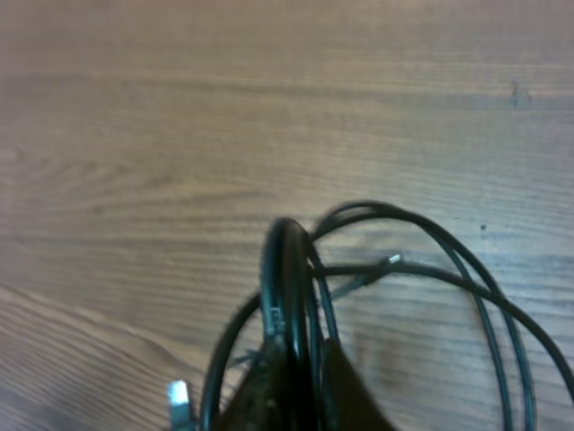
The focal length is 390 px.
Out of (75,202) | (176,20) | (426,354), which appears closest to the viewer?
(426,354)

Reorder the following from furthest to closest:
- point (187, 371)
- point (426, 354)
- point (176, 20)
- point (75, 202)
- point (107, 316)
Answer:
point (176, 20), point (75, 202), point (107, 316), point (187, 371), point (426, 354)

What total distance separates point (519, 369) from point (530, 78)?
0.622 feet

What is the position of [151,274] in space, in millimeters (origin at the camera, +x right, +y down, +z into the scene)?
(-103, 45, 304)

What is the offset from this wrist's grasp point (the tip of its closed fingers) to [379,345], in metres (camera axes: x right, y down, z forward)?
(0.051, 0.045, 0.141)

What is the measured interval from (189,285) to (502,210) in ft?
0.725

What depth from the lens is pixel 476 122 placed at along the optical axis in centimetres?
25.7

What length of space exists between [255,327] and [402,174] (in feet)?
0.476

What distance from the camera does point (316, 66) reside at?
31.4 cm

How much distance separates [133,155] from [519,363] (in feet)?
1.075

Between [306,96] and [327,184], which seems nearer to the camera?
[327,184]

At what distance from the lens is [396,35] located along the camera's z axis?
0.299 metres

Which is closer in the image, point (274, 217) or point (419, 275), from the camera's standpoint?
point (419, 275)

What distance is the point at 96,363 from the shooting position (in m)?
0.295

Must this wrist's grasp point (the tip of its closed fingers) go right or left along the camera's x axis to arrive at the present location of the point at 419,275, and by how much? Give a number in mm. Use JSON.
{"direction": "right", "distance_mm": 78}

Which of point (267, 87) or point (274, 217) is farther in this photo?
point (267, 87)

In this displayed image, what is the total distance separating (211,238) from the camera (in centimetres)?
29.6

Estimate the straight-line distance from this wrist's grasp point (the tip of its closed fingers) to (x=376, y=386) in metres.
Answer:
0.158

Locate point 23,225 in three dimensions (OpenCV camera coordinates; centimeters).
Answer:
(-23.8, 0.9, 36.3)

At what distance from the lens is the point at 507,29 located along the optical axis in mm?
270

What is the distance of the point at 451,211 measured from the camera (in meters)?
0.245

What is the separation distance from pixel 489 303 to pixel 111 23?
1.437 feet

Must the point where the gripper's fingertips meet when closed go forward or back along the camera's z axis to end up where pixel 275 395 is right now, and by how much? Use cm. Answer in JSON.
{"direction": "back", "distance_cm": 3.1}

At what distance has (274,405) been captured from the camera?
61 millimetres

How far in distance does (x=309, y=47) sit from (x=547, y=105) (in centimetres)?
18.5

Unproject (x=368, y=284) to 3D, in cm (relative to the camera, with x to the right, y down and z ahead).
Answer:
(5.3, 4.4, 24.8)

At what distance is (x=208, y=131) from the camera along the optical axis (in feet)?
1.078
